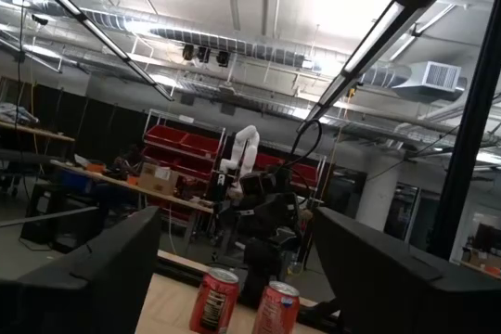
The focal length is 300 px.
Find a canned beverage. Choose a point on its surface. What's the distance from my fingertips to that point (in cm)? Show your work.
Where the fingertips would meet: at (240, 222), depth: about 11.0 cm
Canned beverage: at (279, 304), depth: about 51.2 cm
Ahead = object depth - fingertip depth = 51.2 - 11.0 = 40.2 cm
Right of the fingertips: about 10.4 cm
Down from the fingertips: about 21.2 cm
Straight-line distance = sqrt(ahead^2 + right^2 + down^2) = sqrt(40.2^2 + 10.4^2 + 21.2^2) = 46.6 cm
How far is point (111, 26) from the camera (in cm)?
256.1
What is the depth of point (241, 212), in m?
0.621
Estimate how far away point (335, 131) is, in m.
3.794
